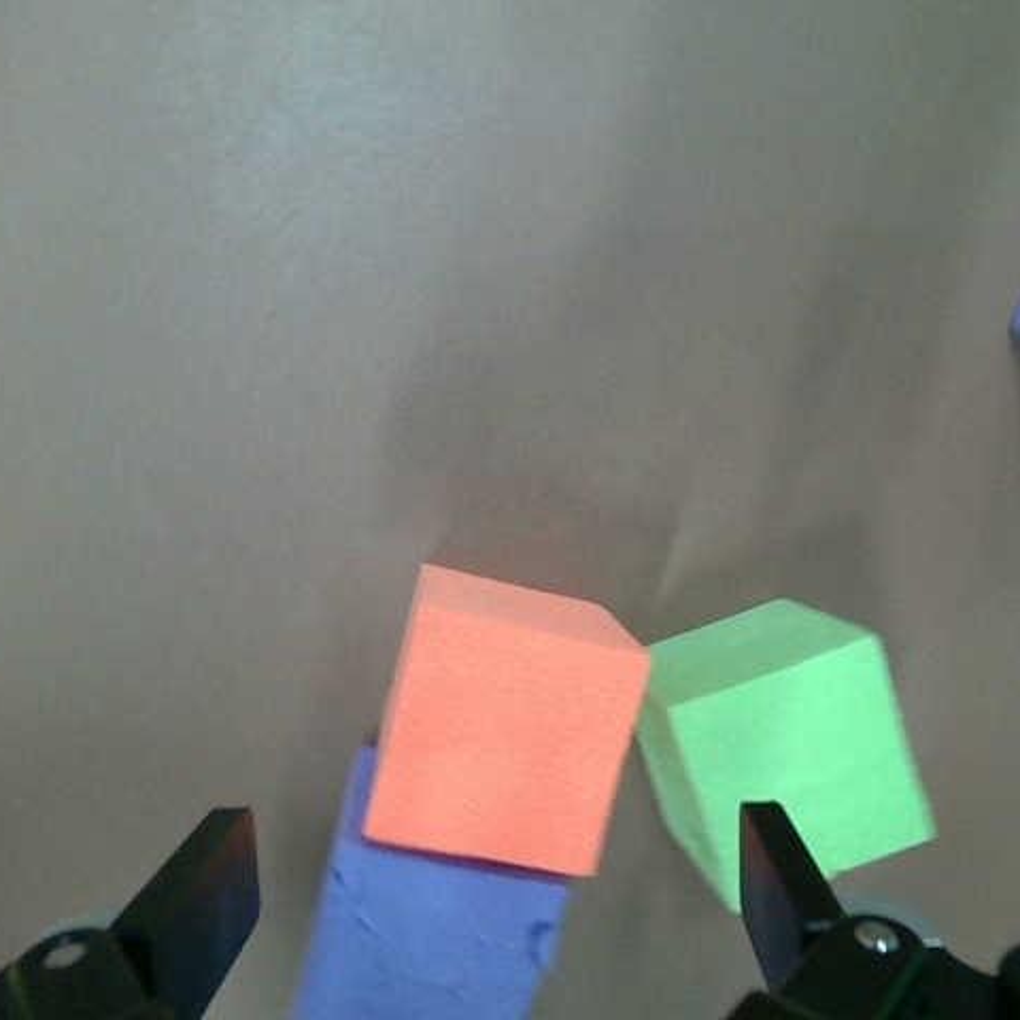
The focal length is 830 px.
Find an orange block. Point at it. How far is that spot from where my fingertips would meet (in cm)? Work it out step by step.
Where the fingertips would meet: at (498, 812), depth: about 16.4 cm
Orange block: at (517, 691), depth: about 19.8 cm
Ahead = object depth - fingertip depth = 19.8 - 16.4 = 3.4 cm
Right of the fingertips: about 0.2 cm
Down from the fingertips: about -1.7 cm
Straight-line distance = sqrt(ahead^2 + right^2 + down^2) = sqrt(3.4^2 + 0.2^2 + (-1.7)^2) = 3.8 cm
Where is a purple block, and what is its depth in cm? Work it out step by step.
Position in the image: (428, 936)
Opposite edges: (325, 880), (557, 932)
Apparent size = sqrt((557 - 325)^2 + (932 - 880)^2) = 238 px
Real size: about 6.0 cm
Distance = focal length * real size / apparent size = 830 * 6.0 / 238 = 20.9 cm
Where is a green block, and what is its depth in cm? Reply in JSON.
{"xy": [768, 706], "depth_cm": 21.1}
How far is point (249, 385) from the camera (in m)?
0.240
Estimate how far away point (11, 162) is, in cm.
22.3
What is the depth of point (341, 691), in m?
0.256
